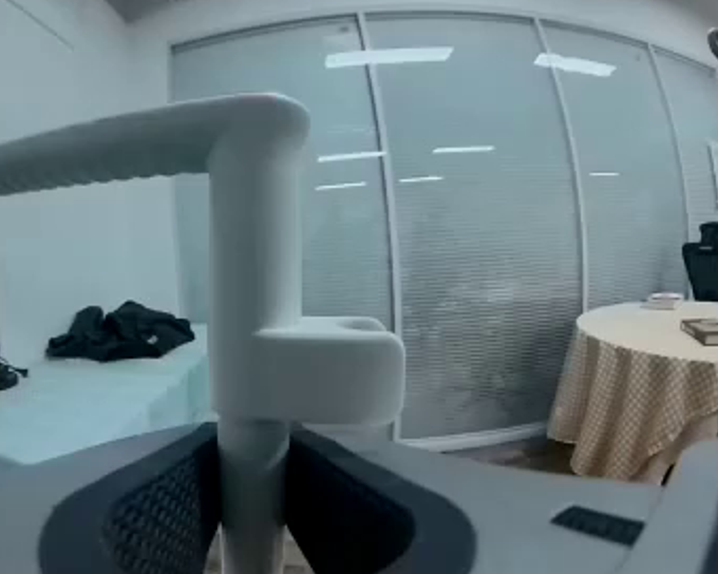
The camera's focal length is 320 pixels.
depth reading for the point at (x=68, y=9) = 2.3 ft
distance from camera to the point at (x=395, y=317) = 5.2 ft
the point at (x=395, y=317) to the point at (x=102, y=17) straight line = 7.2 ft
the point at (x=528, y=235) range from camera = 5.5 ft
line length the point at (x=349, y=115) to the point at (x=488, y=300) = 3.8 ft
